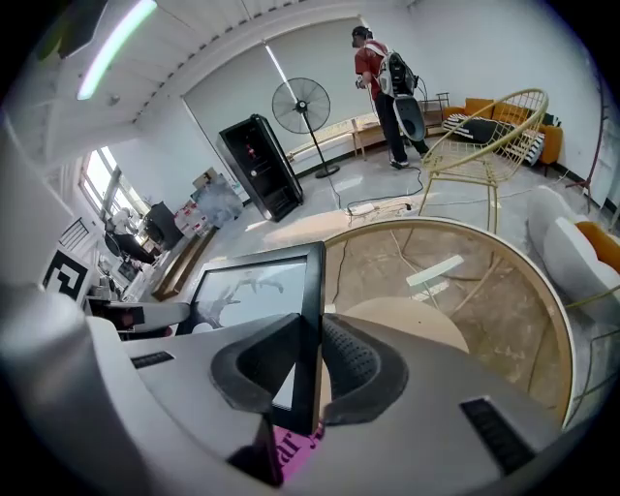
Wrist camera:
which of pixel x=365, y=153 and the fan seen at x=298, y=107 does the camera see from farther away Answer: pixel x=365, y=153
How much farther into the scene does pixel x=360, y=159 lie than pixel x=339, y=218 (meters)? A rough figure will do. Just the number. Answer: 0.9
For this photo, is pixel x=379, y=184 or pixel x=428, y=139 closer to the camera? Answer: pixel x=379, y=184
How much distance separates the camera from pixel x=255, y=192 (meters)? A rough figure will do. Just the number. Answer: 1.4
the camera and pixel x=229, y=247 more than 3.4 m apart? True or false? Answer: False.
So how far is pixel x=365, y=153 from the fan seen at x=298, y=107 (meters)? A rough figure will do. Just the number. Answer: 1.3
